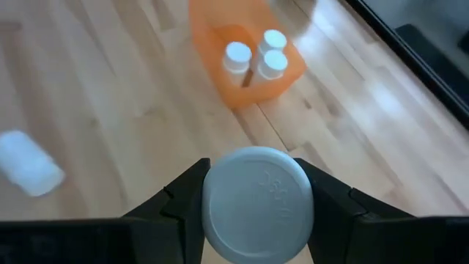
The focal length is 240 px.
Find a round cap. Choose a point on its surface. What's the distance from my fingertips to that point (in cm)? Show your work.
Where the fingertips would meet: at (256, 171), depth: about 10.9 cm
Round cap: at (258, 211), depth: about 8.0 cm
Forward = object depth - fingertip depth = 8.0 - 10.9 = -2.9 cm
Right of the fingertips: about -0.2 cm
Down from the fingertips: about 0.9 cm
Straight-line distance = sqrt(forward^2 + right^2 + down^2) = sqrt((-2.9)^2 + (-0.2)^2 + 0.9^2) = 3.0 cm
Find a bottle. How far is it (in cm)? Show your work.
Position in the image: (272, 65)
Edge pixels: (263, 81), (281, 51)
Span in the image = sqrt((281 - 263)^2 + (81 - 51)^2) = 35 px
True span: about 4.9 cm
Distance from the camera = focal length * true span / span in the image = 240 * 4.9 / 35 = 33.6 cm
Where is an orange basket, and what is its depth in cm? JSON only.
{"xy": [227, 20], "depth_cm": 45.2}
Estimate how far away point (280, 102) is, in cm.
39.7
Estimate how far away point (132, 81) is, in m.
0.357
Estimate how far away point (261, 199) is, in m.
0.081
